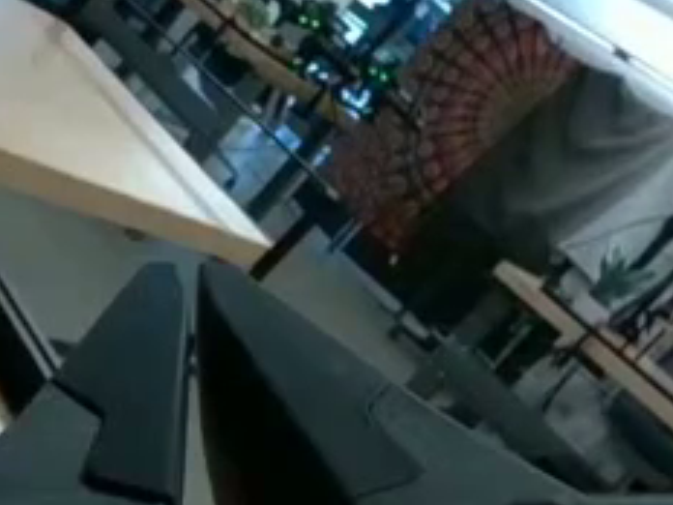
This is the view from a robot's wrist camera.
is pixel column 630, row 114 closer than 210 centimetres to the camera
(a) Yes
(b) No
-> (b)
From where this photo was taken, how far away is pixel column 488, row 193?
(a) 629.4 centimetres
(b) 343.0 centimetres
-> (b)
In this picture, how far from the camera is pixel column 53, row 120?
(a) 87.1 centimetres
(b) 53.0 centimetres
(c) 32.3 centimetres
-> (c)
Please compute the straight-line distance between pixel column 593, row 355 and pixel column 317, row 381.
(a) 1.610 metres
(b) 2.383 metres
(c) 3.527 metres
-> (b)
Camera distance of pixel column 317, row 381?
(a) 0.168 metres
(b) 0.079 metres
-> (b)
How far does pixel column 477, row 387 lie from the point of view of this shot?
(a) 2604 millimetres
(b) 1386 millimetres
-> (a)
